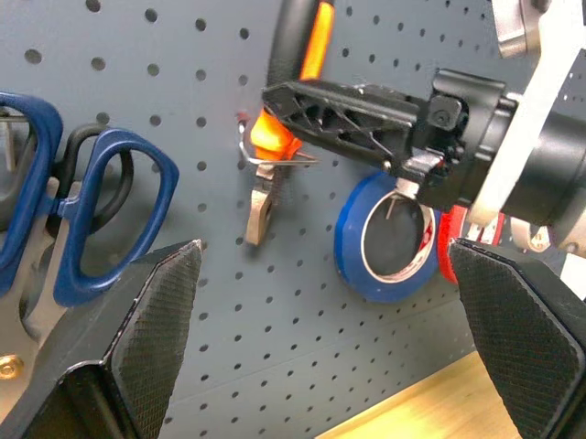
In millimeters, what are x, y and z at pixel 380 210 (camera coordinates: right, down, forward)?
(74, -8, 296)

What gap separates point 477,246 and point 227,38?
17.1 cm

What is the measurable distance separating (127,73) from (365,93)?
118 millimetres

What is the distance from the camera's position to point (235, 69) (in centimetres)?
20.5

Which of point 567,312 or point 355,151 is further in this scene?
point 355,151

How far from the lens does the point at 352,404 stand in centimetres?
36.4

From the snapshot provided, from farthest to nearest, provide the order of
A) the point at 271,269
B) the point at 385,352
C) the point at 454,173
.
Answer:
the point at 385,352 → the point at 271,269 → the point at 454,173

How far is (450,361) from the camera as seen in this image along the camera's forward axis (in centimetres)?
44.5

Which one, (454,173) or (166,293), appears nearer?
(166,293)

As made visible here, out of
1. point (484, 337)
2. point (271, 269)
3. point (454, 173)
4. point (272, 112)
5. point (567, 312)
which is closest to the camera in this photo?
point (567, 312)

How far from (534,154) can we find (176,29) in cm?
17.3

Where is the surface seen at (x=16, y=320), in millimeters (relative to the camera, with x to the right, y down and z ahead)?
(-117, 43, 153)

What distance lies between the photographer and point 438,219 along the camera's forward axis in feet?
1.040

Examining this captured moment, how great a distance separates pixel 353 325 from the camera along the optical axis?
1.081ft

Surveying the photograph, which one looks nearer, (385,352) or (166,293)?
(166,293)

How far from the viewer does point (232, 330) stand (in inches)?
10.28

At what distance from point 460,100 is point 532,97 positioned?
23mm

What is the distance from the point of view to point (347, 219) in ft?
0.887

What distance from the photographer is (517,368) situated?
0.074 m

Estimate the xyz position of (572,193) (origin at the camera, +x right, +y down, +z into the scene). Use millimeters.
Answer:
(102, -10, 128)

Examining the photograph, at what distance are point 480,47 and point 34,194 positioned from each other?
1.119ft

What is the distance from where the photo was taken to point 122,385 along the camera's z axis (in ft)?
0.200

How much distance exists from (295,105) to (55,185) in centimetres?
10.5
